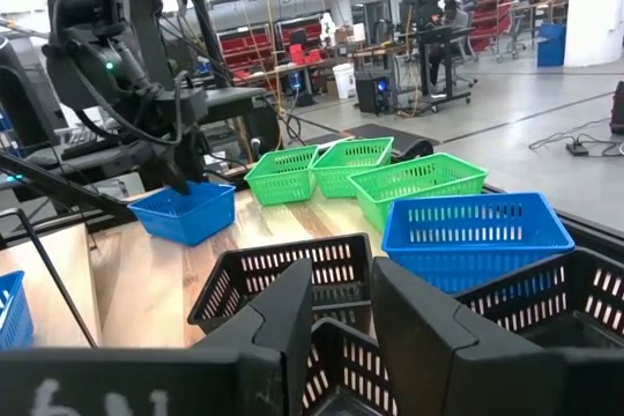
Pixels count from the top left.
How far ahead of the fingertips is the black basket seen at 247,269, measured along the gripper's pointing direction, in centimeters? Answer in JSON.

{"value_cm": 25.5}

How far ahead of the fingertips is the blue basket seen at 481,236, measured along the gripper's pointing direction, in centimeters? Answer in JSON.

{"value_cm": 28.7}

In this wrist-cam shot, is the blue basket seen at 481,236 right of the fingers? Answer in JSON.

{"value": true}

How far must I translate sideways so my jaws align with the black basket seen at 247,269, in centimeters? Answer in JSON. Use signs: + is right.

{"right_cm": -7.4}

